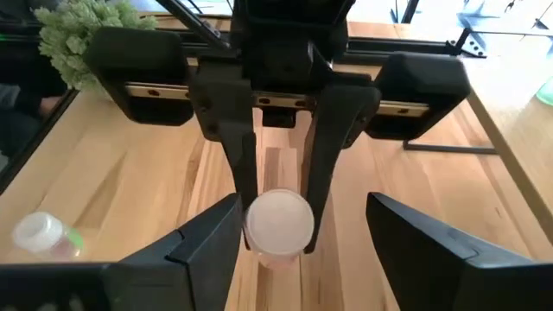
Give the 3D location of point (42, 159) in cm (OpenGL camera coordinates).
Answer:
(-32.3, -0.5, -37.3)

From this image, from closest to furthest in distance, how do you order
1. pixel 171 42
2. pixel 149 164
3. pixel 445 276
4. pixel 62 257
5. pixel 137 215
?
pixel 445 276
pixel 171 42
pixel 62 257
pixel 137 215
pixel 149 164

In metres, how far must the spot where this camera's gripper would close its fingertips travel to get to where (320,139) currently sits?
0.04

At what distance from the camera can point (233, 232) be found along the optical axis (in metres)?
0.09

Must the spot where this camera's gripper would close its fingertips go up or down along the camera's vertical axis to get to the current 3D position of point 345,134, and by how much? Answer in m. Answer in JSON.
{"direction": "up", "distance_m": 0.029}

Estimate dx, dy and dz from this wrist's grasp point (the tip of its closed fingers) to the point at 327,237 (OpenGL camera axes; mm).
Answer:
(41, -75, -214)

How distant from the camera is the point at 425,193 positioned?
36.7 centimetres

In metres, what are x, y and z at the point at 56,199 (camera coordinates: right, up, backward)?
(-0.274, -0.054, -0.335)

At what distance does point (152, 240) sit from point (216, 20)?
51.9 centimetres

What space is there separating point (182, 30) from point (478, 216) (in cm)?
59.4

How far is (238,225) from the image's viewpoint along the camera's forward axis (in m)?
0.10

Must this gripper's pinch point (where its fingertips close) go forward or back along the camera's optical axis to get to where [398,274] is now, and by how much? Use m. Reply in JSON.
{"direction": "back", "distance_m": 0.027}

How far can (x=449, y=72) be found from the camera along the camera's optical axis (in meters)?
0.14

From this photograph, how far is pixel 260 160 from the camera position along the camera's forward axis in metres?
0.39

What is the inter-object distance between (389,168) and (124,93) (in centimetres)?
33.9

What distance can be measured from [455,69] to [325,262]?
230mm

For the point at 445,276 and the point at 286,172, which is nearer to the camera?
the point at 445,276

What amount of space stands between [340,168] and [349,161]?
0.02m

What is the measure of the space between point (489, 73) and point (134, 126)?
0.46 m

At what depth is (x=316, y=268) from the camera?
0.30 metres

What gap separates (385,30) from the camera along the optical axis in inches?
24.82

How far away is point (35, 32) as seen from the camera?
0.54 m

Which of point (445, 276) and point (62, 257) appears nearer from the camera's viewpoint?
point (445, 276)

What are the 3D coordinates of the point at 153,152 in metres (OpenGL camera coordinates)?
(-0.180, 0.004, -0.390)

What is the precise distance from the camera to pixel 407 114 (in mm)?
164

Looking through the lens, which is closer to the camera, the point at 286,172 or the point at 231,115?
the point at 231,115

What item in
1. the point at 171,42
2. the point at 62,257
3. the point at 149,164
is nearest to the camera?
the point at 171,42
